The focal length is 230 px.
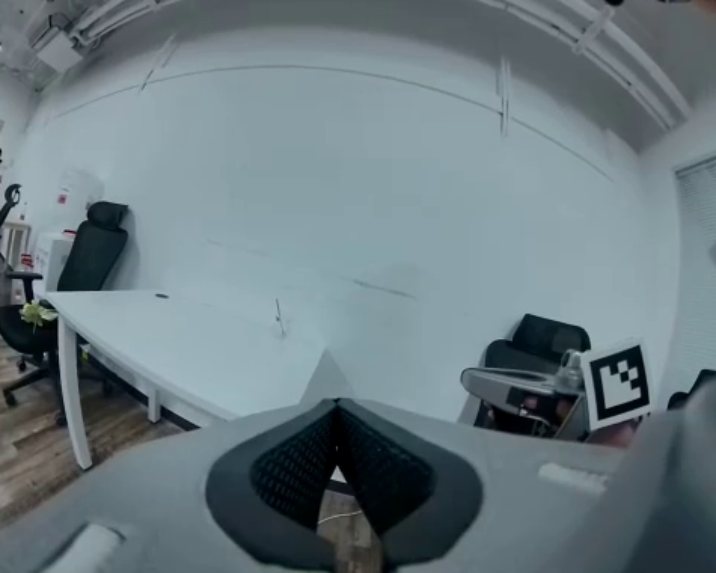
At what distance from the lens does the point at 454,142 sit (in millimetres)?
968

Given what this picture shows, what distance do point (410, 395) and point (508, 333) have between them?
54.2cm

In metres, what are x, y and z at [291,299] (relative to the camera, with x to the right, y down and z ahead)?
(-0.290, 0.056, 0.968)

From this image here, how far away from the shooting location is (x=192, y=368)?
1.423 ft

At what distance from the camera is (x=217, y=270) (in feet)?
3.19

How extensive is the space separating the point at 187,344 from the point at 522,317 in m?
1.33

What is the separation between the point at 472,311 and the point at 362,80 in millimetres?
1296

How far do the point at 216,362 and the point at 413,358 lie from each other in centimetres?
77.1

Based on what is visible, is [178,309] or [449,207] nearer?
[178,309]

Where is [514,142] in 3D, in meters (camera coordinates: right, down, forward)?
(0.838, -0.759, 0.968)

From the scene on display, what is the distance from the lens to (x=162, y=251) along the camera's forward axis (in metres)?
0.98

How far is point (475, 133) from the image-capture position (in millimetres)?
968

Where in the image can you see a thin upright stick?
[278, 314]

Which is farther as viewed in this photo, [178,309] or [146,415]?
[146,415]

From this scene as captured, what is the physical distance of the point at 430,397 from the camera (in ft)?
3.16

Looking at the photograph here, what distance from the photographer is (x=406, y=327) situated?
96.4cm

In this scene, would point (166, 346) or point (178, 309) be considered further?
point (178, 309)

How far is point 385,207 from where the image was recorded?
96.6cm
